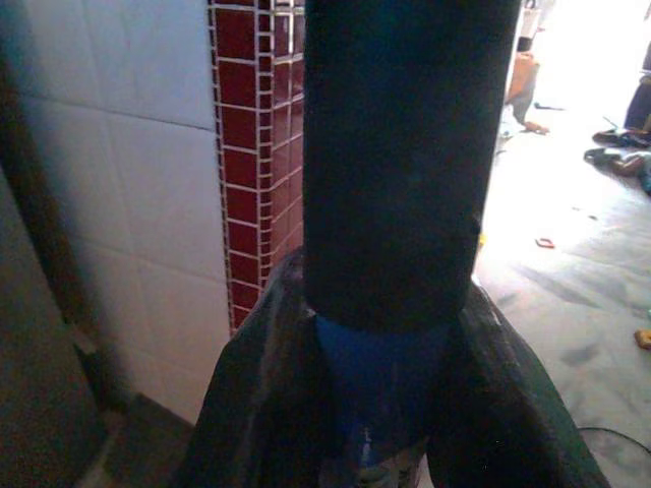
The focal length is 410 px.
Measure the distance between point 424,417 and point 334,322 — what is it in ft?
0.084

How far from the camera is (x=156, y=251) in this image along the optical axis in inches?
25.81

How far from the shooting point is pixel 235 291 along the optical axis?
61.3 centimetres

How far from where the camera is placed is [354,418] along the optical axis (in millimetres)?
67

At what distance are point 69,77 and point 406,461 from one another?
66.3cm

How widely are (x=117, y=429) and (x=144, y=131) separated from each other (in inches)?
25.77

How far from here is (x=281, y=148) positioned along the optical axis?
52.3 centimetres

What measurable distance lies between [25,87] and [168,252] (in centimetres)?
30.8

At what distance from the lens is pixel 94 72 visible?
21.42 inches

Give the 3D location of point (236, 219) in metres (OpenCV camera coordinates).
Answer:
(-0.119, -0.026, 0.549)

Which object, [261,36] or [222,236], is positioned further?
[222,236]

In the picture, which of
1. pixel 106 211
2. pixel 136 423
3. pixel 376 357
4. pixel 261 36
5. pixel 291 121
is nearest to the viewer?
pixel 376 357

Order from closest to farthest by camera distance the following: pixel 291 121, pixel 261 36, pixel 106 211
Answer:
pixel 261 36
pixel 291 121
pixel 106 211

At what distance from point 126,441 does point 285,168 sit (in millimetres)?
692

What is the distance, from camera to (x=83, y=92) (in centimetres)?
56.6

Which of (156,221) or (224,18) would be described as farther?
(156,221)

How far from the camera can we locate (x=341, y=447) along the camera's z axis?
70mm

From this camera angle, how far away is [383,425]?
6.7 centimetres

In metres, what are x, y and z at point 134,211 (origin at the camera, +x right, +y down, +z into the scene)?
(-0.294, -0.041, 0.635)

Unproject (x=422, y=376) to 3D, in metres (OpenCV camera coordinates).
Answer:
(0.015, 0.022, 0.065)

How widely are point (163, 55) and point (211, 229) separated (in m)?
0.225

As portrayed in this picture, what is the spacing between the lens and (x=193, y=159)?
1.778ft

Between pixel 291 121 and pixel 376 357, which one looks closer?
pixel 376 357
